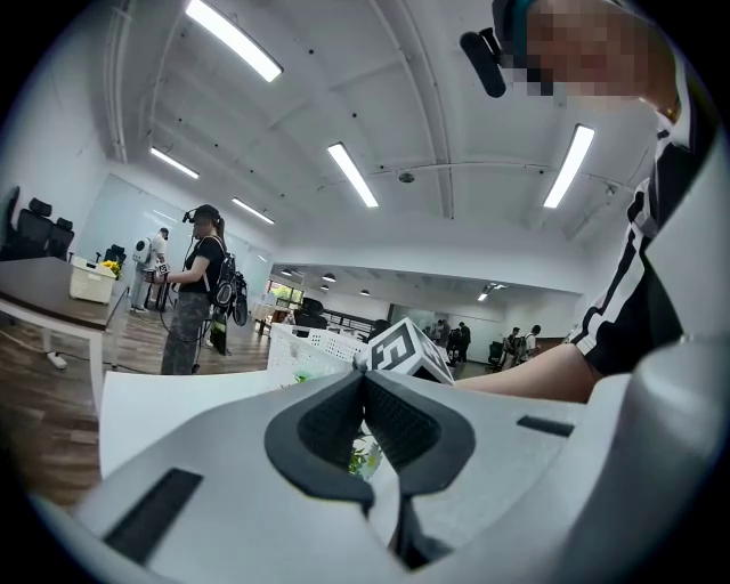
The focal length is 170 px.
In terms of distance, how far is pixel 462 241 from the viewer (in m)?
3.086

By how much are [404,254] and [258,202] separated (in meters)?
4.550

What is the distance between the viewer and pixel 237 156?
2.817 meters

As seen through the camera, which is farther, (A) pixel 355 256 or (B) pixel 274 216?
(B) pixel 274 216

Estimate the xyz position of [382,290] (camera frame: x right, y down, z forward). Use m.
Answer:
(0.635, 0.075, 5.465)

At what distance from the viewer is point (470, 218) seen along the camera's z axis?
306.6 centimetres

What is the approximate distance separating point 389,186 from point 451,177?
1231 millimetres

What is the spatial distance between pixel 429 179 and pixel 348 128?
159.5cm

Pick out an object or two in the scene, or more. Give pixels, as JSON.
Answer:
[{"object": "flowers", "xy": [363, 456]}]

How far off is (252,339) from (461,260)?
186.20 inches

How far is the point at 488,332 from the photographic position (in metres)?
4.849

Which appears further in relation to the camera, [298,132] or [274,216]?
[274,216]

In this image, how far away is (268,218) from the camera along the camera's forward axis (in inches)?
155.90

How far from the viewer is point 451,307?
16.768ft

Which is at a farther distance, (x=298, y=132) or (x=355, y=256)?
(x=355, y=256)

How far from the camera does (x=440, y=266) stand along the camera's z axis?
3.218 metres

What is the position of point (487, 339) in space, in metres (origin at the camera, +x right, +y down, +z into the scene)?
(4.116, 1.702, 4.830)

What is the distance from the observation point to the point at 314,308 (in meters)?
1.969
